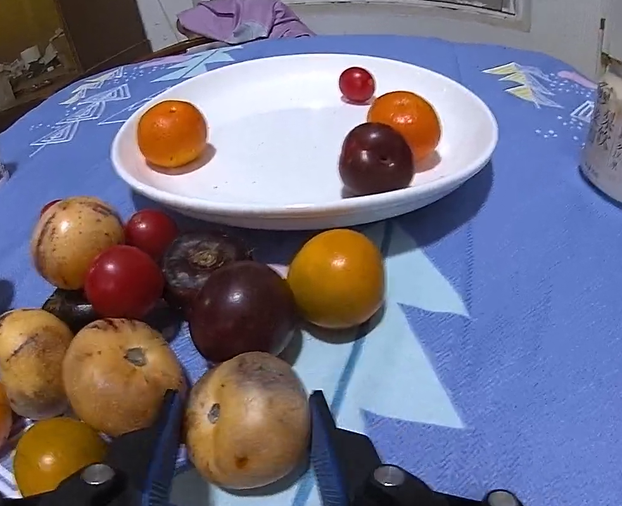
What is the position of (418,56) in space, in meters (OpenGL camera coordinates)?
(0.143, 0.249, -0.437)

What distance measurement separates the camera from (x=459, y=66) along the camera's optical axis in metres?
0.411

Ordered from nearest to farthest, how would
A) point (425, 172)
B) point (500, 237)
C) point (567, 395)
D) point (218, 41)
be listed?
point (567, 395) < point (500, 237) < point (425, 172) < point (218, 41)

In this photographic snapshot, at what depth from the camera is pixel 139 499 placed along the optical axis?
2.42 inches

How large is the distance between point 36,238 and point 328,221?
12.8 centimetres

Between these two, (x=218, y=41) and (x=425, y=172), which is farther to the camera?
(x=218, y=41)

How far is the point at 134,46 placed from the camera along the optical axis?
1209 millimetres

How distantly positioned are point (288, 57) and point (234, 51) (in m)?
0.200

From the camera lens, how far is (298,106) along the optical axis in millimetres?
317

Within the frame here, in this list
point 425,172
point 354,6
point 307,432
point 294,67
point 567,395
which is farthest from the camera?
point 354,6

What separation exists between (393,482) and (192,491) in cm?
7.5

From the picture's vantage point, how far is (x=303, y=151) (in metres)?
0.256

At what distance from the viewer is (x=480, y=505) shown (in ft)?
0.217

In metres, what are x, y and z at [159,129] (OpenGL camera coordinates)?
(-0.092, 0.080, -0.224)

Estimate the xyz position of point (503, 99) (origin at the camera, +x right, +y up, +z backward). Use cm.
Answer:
(20.0, 15.9, -34.1)

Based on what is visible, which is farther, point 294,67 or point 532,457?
point 294,67

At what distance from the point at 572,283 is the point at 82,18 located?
1384mm

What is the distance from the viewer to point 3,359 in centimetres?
10.4

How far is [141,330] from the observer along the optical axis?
5.05 inches

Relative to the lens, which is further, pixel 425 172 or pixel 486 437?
pixel 425 172

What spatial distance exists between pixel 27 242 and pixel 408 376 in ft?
0.846

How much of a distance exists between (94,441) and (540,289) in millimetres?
198

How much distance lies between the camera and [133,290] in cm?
13.2
